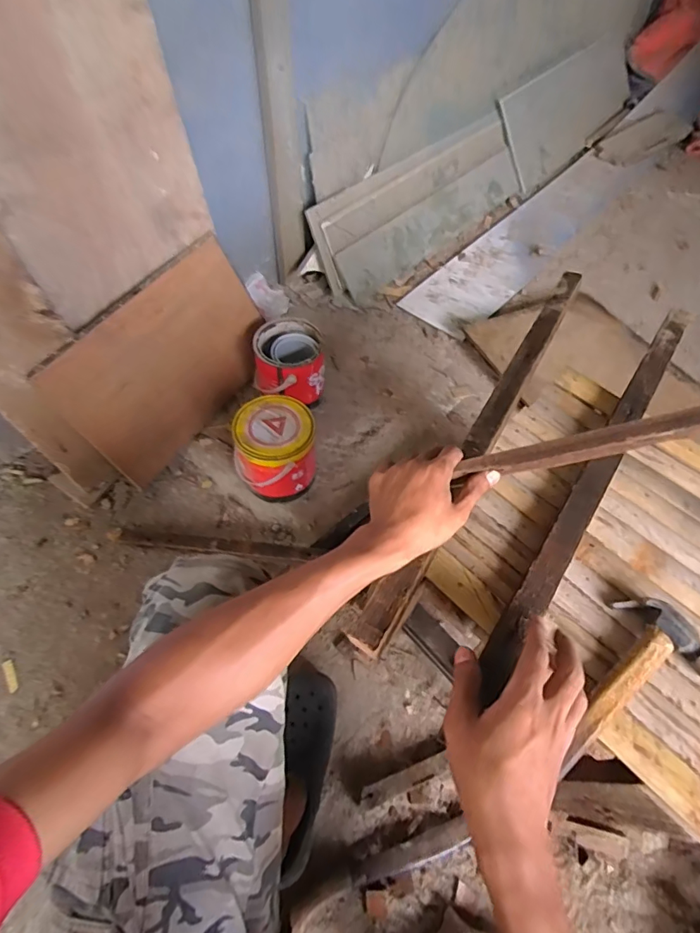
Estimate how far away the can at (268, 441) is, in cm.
93.5
